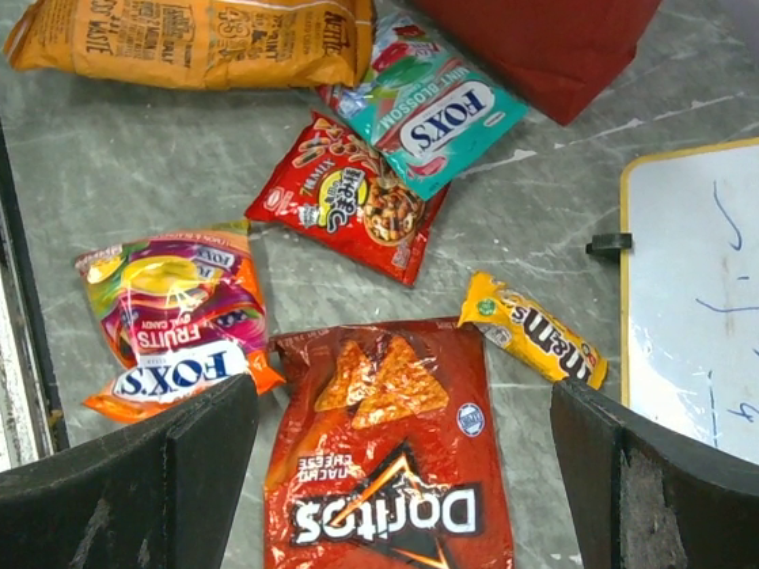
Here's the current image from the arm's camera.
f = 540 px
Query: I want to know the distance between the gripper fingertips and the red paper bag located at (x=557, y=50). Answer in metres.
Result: 0.377
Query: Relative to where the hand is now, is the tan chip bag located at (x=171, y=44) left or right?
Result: left
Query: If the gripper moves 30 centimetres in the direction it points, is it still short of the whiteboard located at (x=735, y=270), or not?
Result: No.
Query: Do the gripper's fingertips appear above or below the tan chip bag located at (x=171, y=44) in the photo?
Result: Below.
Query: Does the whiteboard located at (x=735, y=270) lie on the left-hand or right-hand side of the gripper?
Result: right
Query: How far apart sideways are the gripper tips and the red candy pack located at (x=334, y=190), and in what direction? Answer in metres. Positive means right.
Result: -0.069
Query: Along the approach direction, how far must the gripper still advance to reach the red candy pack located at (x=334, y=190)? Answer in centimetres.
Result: 26.5
